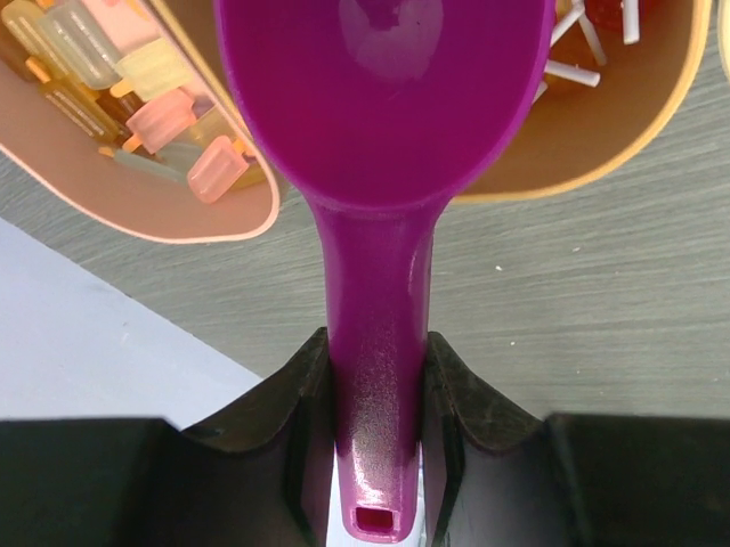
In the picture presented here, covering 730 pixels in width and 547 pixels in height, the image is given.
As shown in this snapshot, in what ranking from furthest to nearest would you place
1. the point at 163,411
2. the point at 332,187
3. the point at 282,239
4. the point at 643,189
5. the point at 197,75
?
the point at 163,411 > the point at 282,239 > the point at 643,189 > the point at 197,75 > the point at 332,187

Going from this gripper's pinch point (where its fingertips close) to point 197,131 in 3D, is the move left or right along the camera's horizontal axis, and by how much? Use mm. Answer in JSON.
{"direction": "left", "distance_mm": 65}

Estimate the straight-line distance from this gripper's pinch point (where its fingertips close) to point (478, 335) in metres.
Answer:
0.15

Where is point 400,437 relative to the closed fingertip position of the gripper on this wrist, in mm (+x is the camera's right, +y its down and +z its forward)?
(6, 23, -24)

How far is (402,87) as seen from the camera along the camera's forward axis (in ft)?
0.31

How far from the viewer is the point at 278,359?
0.42 m

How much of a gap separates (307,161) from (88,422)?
69mm

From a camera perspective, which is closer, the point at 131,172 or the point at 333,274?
the point at 333,274

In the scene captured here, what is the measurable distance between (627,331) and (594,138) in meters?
0.16

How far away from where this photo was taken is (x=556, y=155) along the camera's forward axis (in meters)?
0.12

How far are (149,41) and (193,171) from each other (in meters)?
0.04

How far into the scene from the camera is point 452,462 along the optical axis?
6.4 cm

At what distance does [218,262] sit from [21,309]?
0.22m

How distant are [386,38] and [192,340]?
472 millimetres

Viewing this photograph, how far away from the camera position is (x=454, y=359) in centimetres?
11.2

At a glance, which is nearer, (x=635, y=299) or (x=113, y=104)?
(x=113, y=104)

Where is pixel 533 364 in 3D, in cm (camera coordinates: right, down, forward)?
(10.2, 5.5, 29.4)

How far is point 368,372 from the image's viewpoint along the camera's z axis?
115 millimetres

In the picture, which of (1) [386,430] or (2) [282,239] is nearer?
(1) [386,430]

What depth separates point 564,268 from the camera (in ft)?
0.69

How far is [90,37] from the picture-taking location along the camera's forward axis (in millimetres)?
163

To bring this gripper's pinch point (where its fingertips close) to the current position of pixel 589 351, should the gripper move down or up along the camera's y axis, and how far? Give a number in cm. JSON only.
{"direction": "down", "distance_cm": 2.4}

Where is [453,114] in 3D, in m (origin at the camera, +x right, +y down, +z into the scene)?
(0.017, -0.030, 0.092)

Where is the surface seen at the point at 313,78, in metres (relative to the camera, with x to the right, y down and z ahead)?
(-0.010, -0.037, 0.094)

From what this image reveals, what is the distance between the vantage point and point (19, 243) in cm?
40.6

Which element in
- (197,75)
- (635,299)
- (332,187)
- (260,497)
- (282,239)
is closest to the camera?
(260,497)

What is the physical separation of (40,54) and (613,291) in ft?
0.78
